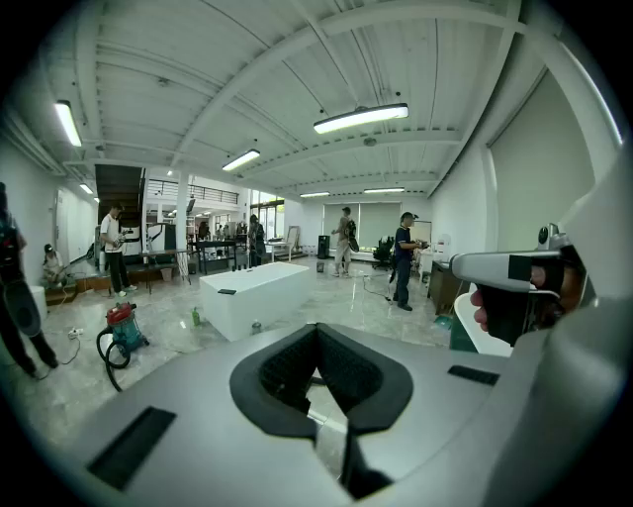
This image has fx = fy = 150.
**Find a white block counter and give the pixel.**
(x=257, y=292)

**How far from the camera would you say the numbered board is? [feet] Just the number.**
No numbered board in this image

